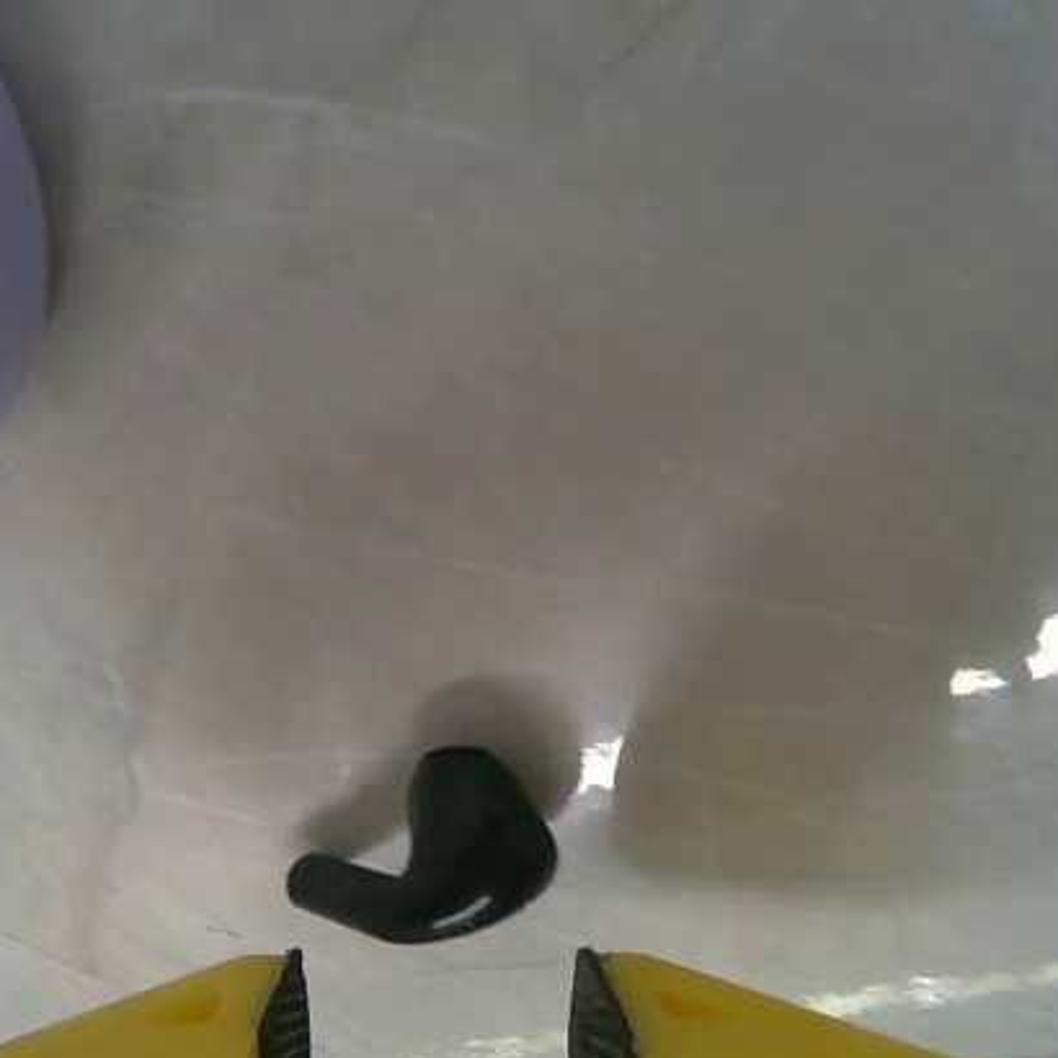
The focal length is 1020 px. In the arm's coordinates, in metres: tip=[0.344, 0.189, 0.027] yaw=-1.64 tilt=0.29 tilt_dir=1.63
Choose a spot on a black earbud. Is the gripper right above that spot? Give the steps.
Black earbud: pixel (481, 845)
Going straight down, the gripper lands at: (450, 970)
Gap right in the image: about 0.002 m
Gap up in the image: about 0.014 m
Image right, in the arm's axes = (cos(yaw), sin(yaw)) = (cos(-1.64), sin(-1.64)) = (-0.069, -0.998)
Image up, in the arm's axes = (-sin(yaw), cos(yaw)) = (0.998, -0.069)
Move = gap right * image right + gap up * image up = 0.002 * (-0.069, -0.998) + 0.014 * (0.998, -0.069) = (0.014, -0.003) m
Goal = tip + move = (0.344, 0.189) + (0.014, -0.003) = (0.358, 0.186) m
Distance to move = sqrt(0.014^2 + (-0.003)^2) = 0.014 m
Lined up (within 0.02 m)? 0.014 < 0.02, so yes
